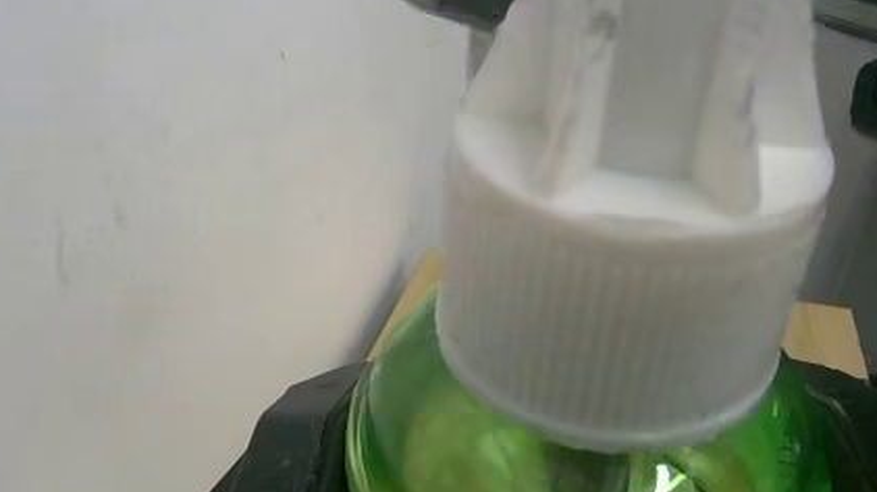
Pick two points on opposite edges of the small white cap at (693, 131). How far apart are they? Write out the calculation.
Actual span: about 2.6 cm
Edges: (461, 114), (824, 141)
Span in the image = sqrt((824 - 461)^2 + (141 - 114)^2) = 364 px
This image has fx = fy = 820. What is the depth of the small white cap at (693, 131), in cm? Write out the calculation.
Distance = focal length * actual span / span in the image = 820 * 2.6 / 364 = 5.9 cm
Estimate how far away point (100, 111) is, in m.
0.238
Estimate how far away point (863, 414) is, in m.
0.073
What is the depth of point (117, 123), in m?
0.247
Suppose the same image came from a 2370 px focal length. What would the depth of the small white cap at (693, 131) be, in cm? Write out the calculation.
Distance = focal length * actual span / span in the image = 2370 * 2.6 / 364 = 16.9 cm
